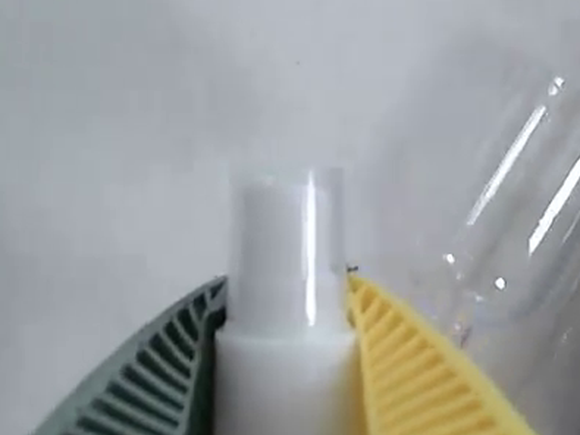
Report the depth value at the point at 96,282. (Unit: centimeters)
21.4 centimetres

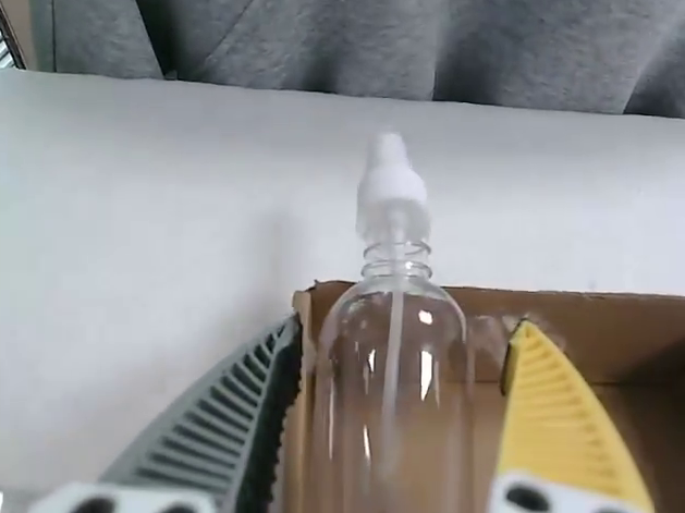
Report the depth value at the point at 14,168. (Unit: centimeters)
27.3 centimetres

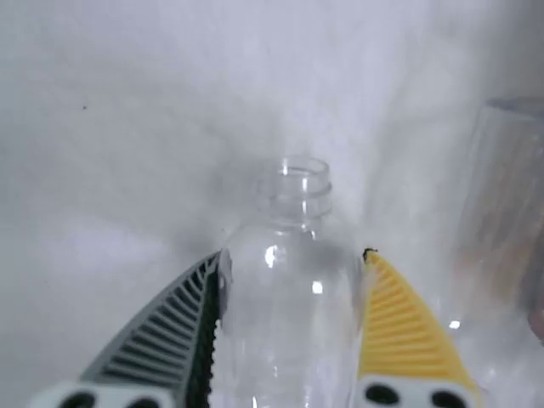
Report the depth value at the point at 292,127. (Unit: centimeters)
11.7 centimetres

